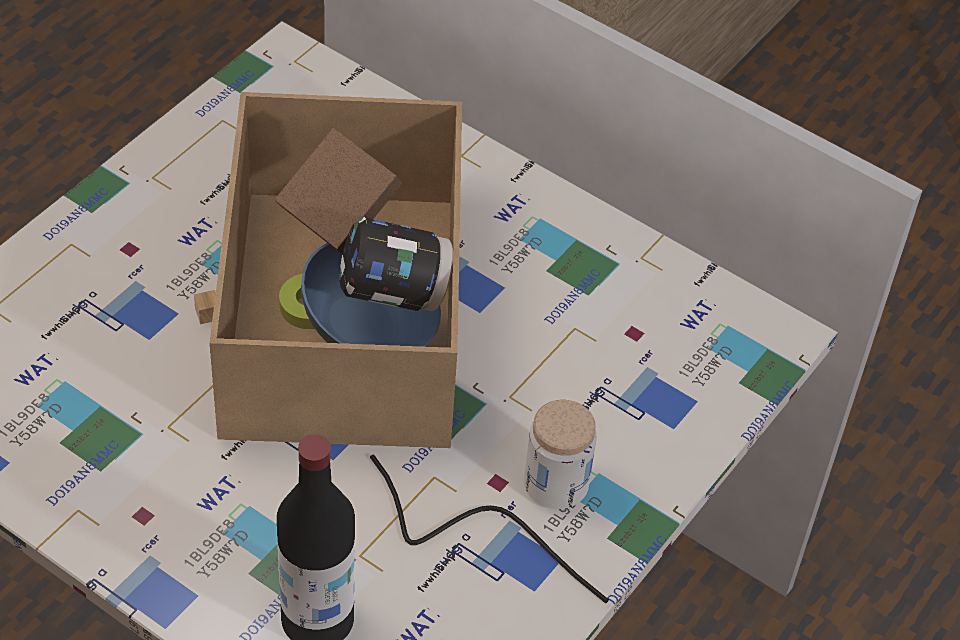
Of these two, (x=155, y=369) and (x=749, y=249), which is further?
(x=749, y=249)

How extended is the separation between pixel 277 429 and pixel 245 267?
0.855ft

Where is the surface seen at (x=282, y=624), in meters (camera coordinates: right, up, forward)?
(-0.205, -0.315, 2.035)

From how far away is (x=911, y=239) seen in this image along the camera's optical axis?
11.216 ft

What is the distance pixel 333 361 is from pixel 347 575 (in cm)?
24.9

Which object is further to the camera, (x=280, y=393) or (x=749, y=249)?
(x=749, y=249)

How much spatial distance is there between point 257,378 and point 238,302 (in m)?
0.23

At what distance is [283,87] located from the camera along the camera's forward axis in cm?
255.5

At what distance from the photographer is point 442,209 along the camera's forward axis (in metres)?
2.43

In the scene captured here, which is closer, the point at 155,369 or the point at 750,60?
the point at 155,369

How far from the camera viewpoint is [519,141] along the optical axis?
2.65m

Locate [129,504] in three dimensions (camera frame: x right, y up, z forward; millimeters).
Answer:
(-379, -200, 2127)

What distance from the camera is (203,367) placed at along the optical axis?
7.390 feet

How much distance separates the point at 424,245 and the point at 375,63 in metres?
0.67

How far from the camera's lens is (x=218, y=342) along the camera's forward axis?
81.09 inches

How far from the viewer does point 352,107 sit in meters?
2.31

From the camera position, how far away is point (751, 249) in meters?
2.50
